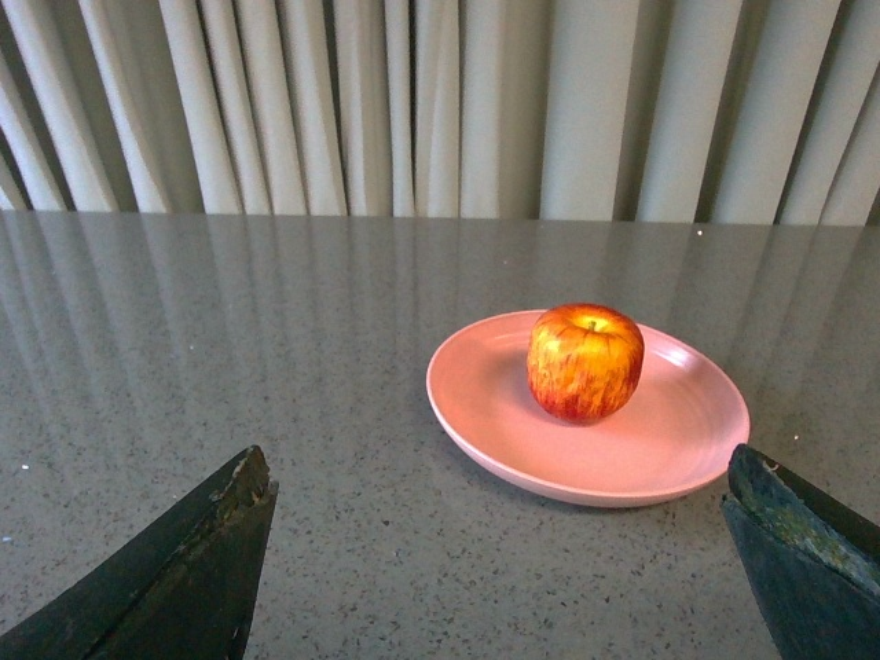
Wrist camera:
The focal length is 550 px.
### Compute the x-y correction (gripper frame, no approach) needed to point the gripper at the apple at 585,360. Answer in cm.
7.3 centimetres to the right and 9.6 centimetres down

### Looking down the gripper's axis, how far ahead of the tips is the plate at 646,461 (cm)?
around 16.0 centimetres

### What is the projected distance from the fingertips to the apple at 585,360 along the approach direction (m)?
around 0.183 metres

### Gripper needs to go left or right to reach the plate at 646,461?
right

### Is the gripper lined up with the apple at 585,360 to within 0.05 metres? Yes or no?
no

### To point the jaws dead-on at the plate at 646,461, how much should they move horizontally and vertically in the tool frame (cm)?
11.1 centimetres to the right and 15.0 centimetres down

